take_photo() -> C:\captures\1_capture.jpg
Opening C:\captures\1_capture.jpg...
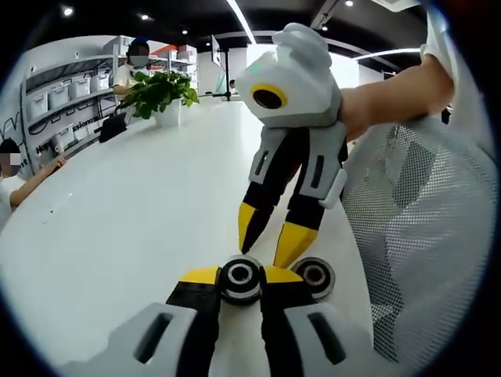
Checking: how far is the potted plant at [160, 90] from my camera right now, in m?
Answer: approximately 0.550 m
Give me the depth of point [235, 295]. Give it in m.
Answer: approximately 0.108 m
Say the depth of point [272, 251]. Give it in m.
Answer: approximately 0.163 m
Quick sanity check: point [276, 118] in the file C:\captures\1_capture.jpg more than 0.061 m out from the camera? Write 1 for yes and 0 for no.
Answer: 1
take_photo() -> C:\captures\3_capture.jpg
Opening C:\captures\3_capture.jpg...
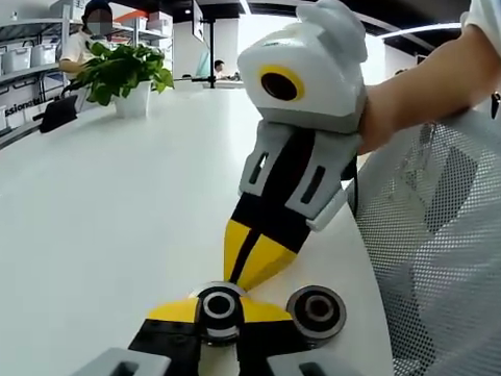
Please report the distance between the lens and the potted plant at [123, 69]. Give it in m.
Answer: approximately 0.564 m
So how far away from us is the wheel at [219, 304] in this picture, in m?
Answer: approximately 0.120 m
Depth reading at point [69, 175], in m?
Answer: approximately 0.286 m
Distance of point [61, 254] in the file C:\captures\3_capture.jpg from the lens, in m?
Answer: approximately 0.147 m
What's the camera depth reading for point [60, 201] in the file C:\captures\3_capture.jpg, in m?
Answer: approximately 0.220 m
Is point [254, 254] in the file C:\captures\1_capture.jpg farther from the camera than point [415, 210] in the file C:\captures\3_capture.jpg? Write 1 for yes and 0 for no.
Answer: 0
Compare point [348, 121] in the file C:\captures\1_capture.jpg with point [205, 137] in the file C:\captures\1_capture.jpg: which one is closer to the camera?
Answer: point [348, 121] in the file C:\captures\1_capture.jpg
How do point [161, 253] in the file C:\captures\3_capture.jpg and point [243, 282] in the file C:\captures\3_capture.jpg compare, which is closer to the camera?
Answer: point [243, 282] in the file C:\captures\3_capture.jpg
